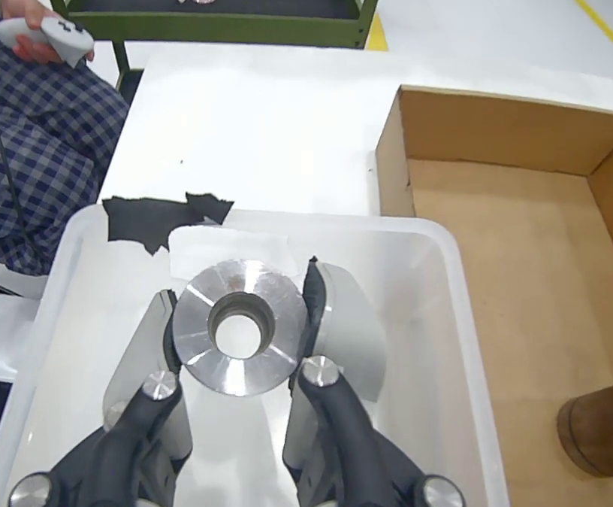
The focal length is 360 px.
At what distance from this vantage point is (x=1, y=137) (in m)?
0.400

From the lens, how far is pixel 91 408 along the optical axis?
0.205 metres

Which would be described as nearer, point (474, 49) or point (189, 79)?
point (189, 79)

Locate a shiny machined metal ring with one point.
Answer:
(237, 373)

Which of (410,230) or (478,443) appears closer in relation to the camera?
(478,443)

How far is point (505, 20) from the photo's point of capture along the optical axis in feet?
6.672

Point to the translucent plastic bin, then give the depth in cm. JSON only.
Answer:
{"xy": [265, 223], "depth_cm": 18.5}

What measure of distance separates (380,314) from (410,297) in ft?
0.148

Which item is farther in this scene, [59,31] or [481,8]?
[481,8]

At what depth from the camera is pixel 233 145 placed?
356 mm

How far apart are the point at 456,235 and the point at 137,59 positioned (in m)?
1.450

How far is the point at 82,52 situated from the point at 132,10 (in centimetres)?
47.0

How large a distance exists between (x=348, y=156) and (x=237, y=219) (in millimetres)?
208

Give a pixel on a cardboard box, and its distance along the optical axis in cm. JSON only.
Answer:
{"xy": [534, 271], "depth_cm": 30.7}

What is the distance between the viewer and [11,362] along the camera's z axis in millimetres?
411

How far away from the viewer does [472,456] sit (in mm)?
140

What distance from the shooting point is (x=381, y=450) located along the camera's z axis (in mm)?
73

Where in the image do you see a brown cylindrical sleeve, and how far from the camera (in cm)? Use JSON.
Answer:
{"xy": [611, 429], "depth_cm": 20.1}

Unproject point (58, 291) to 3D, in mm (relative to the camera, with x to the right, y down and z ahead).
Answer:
(-116, 17, 150)

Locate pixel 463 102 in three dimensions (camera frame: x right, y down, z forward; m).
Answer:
(0.126, -0.122, 0.319)

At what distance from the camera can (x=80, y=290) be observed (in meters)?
0.169
